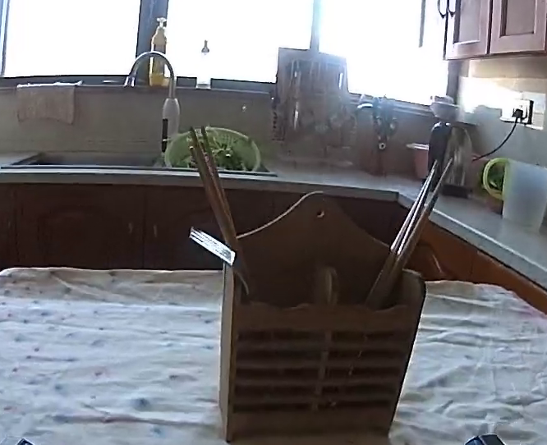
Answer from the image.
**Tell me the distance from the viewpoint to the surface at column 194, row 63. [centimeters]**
191.0 centimetres

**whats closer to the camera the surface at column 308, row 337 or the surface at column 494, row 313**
The surface at column 308, row 337

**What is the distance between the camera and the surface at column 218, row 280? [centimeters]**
66.5 centimetres

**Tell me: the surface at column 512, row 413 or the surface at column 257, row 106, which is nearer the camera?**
The surface at column 512, row 413

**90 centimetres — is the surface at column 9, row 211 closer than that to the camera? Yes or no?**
No

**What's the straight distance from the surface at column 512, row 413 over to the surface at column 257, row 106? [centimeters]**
160.4 centimetres

